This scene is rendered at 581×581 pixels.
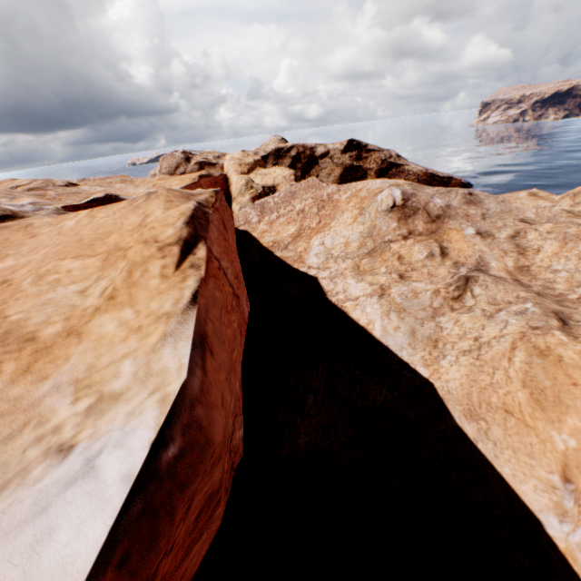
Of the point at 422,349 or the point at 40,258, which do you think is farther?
the point at 422,349

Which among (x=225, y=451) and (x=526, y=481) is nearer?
(x=225, y=451)

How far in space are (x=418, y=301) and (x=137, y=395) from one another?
13777 millimetres

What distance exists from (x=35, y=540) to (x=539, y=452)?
472 inches

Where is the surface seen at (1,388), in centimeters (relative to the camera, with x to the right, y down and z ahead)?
(-361, 123, 363)

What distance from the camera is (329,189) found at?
24.6 meters

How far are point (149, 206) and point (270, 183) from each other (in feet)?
104

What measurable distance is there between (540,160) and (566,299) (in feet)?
231

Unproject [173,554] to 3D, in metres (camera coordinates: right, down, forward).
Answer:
(-1.27, 2.88, 3.17)

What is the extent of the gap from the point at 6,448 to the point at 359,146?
53.8 metres

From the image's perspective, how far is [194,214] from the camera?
637 centimetres

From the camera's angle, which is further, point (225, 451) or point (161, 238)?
point (161, 238)

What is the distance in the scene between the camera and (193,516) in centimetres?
354

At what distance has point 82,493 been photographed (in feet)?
7.82

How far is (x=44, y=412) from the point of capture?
3.33m

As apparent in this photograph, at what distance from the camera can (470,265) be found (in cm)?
1561

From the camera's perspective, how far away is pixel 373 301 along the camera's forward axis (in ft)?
50.1

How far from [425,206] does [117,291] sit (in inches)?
745

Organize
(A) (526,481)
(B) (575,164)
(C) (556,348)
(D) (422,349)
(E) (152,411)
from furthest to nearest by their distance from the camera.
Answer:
(B) (575,164) → (D) (422,349) → (C) (556,348) → (A) (526,481) → (E) (152,411)

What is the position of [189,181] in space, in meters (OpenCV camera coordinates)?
(-11.67, -12.61, 33.50)

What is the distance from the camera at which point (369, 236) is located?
19500 mm

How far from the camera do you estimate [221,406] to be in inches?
143

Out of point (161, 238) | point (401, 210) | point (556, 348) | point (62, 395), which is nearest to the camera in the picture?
point (62, 395)
